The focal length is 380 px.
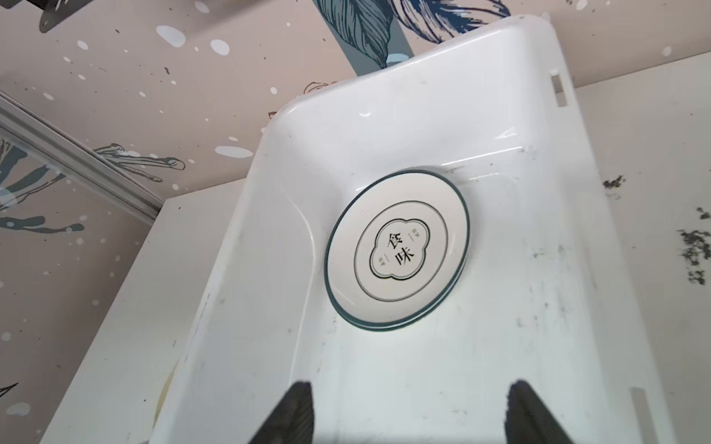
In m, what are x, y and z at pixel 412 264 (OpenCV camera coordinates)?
(0.064, 0.041, 0.412)

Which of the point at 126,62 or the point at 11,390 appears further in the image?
the point at 11,390

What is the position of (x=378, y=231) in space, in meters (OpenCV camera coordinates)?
(0.031, 0.009, 0.458)

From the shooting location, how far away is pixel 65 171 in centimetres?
74.5

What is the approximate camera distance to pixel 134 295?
2.292 feet

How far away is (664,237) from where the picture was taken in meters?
0.30

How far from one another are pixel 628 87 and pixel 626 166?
4.19 inches

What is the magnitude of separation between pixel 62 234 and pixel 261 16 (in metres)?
0.54

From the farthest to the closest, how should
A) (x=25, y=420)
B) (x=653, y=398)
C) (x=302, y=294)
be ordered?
(x=25, y=420), (x=302, y=294), (x=653, y=398)

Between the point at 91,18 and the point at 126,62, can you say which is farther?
the point at 126,62

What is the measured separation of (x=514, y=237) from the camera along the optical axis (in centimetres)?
37.2

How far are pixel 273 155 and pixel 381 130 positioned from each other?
126 millimetres

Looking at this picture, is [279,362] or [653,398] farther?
[279,362]

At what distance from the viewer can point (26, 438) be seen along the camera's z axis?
2.233 ft

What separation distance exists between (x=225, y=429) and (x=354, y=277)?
0.575ft

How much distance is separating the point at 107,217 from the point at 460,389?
737 mm

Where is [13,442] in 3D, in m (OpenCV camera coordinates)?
(-0.493, 0.297, 0.670)

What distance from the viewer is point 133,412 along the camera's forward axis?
1.831ft

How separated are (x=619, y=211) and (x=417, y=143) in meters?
0.23

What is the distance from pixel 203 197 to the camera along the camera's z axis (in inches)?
29.44

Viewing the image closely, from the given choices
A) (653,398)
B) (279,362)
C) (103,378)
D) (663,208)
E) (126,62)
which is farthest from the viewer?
(103,378)

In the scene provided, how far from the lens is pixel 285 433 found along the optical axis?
0.268 ft

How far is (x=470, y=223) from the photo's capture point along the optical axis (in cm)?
38.0
